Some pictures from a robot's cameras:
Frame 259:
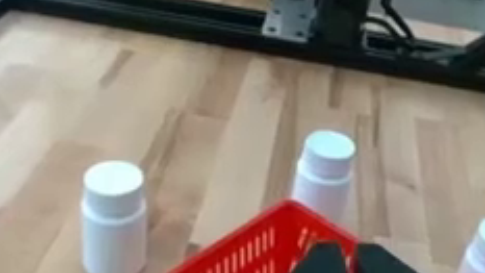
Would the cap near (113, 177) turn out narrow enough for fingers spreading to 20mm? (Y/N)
N

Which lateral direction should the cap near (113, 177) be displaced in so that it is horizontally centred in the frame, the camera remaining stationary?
right

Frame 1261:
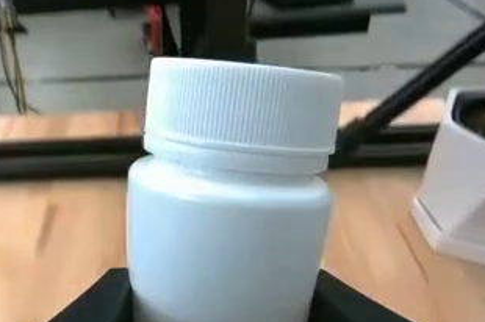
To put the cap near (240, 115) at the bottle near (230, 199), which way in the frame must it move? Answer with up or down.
down

